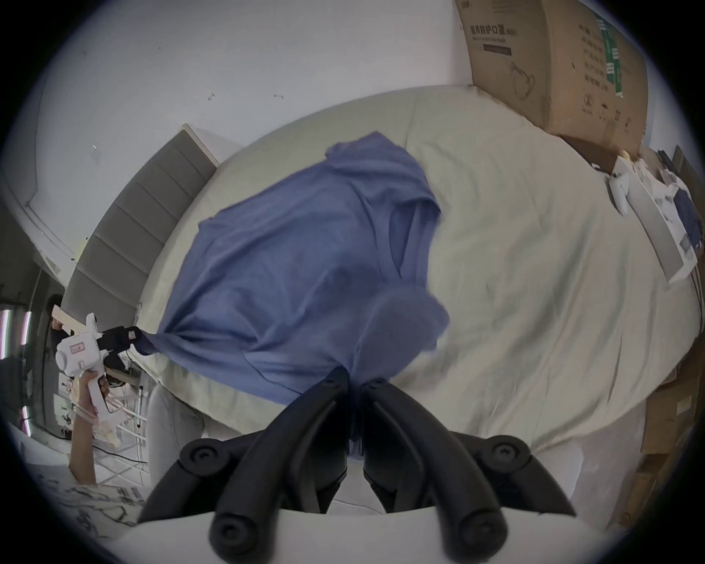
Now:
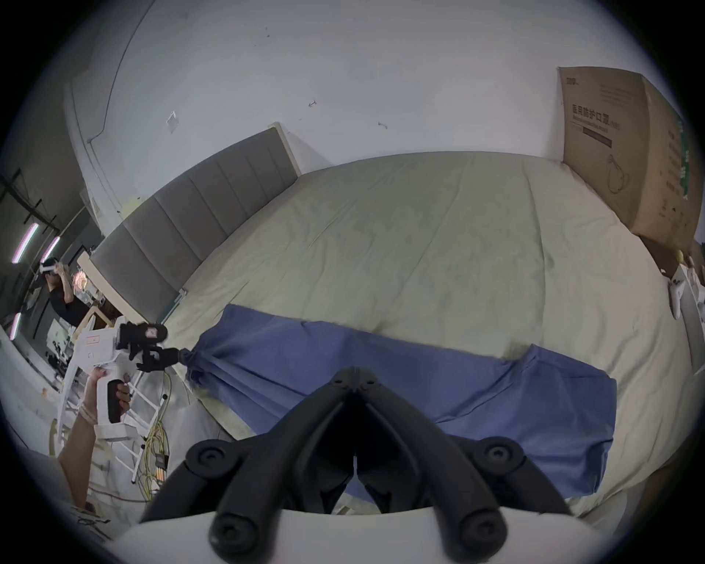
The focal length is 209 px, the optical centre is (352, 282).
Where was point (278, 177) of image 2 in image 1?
[197, 174]
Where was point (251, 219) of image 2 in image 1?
[180, 222]
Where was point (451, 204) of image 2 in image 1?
[325, 153]
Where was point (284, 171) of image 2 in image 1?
[201, 167]
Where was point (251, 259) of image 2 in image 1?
[178, 258]
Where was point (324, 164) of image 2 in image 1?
[237, 148]
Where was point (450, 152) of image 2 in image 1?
[347, 103]
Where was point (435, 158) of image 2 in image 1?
[330, 113]
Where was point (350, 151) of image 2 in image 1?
[257, 129]
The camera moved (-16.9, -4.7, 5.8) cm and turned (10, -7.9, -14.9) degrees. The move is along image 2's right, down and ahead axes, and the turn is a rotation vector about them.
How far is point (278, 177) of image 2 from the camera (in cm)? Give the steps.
In image 1: (197, 174)
Lens distortion: too large to triangulate
Depth ≈ 101.3 cm
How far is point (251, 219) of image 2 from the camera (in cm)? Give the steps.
In image 1: (180, 222)
Lens distortion: too large to triangulate
Depth ≈ 82.6 cm
